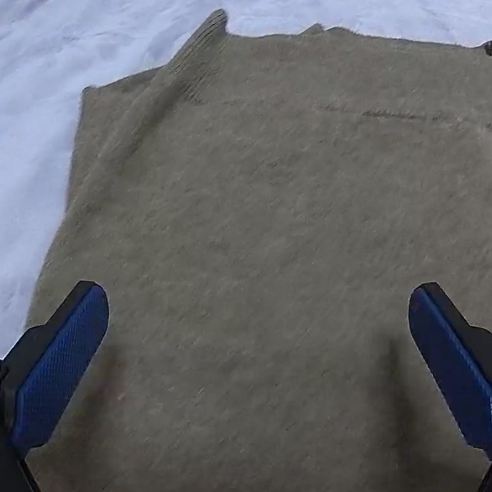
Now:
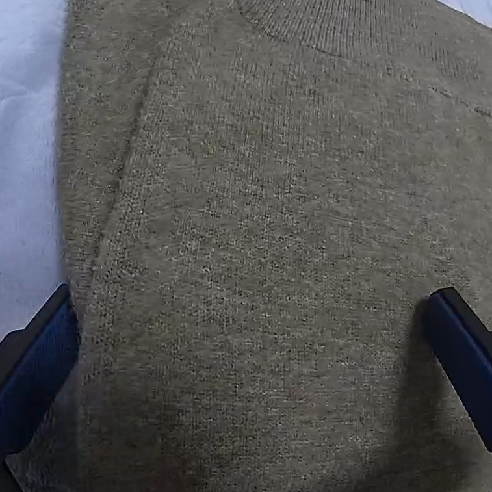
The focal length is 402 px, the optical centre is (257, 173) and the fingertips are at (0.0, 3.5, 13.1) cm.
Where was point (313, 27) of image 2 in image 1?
[230, 88]
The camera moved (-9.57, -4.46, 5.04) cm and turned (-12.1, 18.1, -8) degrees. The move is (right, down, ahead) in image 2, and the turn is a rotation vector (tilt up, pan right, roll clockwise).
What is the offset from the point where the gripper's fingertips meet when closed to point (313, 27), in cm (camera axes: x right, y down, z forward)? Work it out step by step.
Same point in image 1: (230, 88)
Lens distortion: small
Corrected for the turn = (230, 88) rotated by (12.1, -18.1, 8) degrees = (109, -30)
Disparity in x = 109 - 313 = -204 px
Pixels from centre = 109 - 257 = -148 px
Depth = (focal length * move right - pixels from centre * move ahead) / disparity = (402 * (-9.57) - (-148) * 5.04) / (-204) = (-3847.14 - (-745.92)) / (-204) = -3101.22 / (-204) = 15.2 cm
Right of the camera: about 2.3 cm
Down from the camera: about -5.8 cm
From the fingertips = (right, down, depth) - fingertips = (2.3, -5.8, 15.2) - (0.0, 3.5, 13.1) = (2.3, -9.3, 2.1) cm
Is that point where the fingertips would close? no
